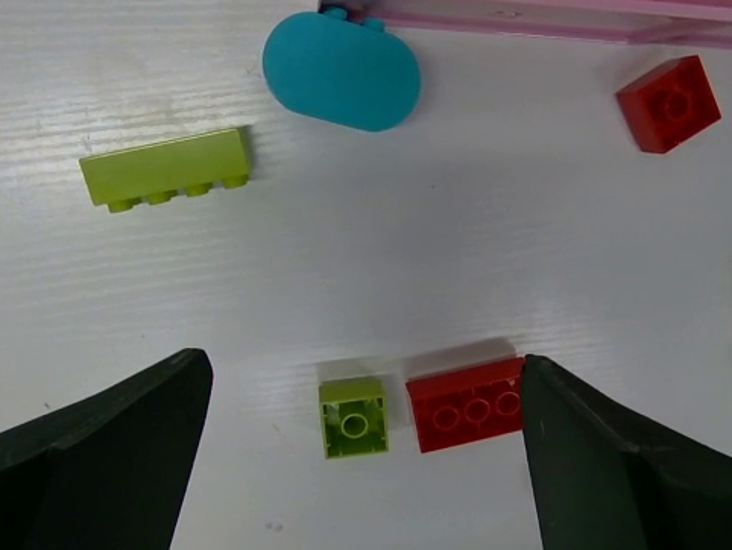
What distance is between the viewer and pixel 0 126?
258 mm

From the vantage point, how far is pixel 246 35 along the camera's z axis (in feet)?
0.854

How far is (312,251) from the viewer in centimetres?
28.6

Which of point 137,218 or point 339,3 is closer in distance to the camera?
point 339,3

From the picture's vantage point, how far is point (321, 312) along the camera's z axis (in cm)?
29.4

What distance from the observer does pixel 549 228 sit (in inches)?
11.67

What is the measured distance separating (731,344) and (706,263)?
0.052m

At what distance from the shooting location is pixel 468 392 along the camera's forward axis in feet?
0.956

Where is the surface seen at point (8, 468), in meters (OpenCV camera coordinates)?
(-0.045, 0.024, 0.074)

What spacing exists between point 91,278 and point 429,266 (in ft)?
0.521

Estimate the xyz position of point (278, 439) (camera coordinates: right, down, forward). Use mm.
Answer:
(-45, 86, 309)

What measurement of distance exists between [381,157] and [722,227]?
183 mm

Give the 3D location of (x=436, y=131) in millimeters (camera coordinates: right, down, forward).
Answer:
(33, -66, 279)

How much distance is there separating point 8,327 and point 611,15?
0.948 feet

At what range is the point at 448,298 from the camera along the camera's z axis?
30.0 cm

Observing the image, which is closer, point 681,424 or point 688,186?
point 688,186

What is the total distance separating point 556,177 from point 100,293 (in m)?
0.224

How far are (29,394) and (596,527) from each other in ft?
0.921

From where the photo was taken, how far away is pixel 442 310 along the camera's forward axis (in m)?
0.301

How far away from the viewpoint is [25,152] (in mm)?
262

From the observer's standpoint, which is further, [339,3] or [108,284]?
[108,284]

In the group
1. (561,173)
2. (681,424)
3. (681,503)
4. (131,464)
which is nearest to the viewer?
(681,503)

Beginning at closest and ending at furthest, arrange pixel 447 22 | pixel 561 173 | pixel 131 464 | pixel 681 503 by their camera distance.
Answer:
pixel 681 503, pixel 131 464, pixel 447 22, pixel 561 173
